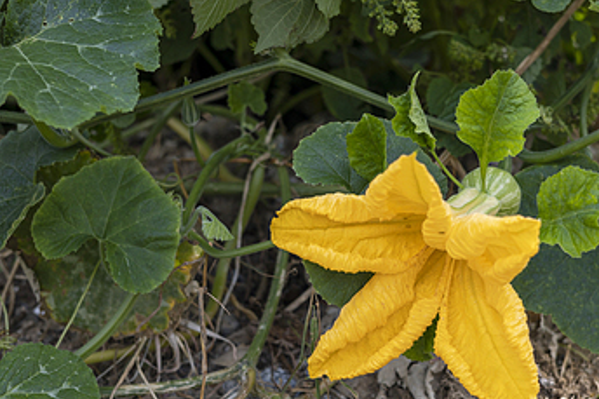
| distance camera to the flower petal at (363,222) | 47.3 cm |
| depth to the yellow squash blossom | 49.1 cm |
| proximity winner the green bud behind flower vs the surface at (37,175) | The green bud behind flower |
